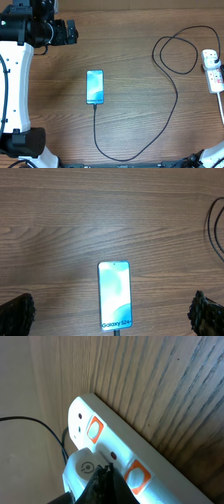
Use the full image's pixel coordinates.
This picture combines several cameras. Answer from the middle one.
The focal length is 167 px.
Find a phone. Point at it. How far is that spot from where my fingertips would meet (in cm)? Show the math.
Where the fingertips would meet: pixel (113, 303), depth ≈ 9.5 cm
Phone: pixel (112, 305), depth ≈ 38.7 cm
Ahead = object depth - fingertip depth = 38.7 - 9.5 = 29.2 cm
Right of the fingertips ≈ -0.6 cm
Down from the fingertips ≈ 10.8 cm
Distance = √(ahead² + right² + down²) = √(29.2² + (-0.6)² + 10.8²) = 31.1 cm
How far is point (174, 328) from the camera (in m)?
0.433
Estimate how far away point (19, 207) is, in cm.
35.8
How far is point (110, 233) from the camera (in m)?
0.405
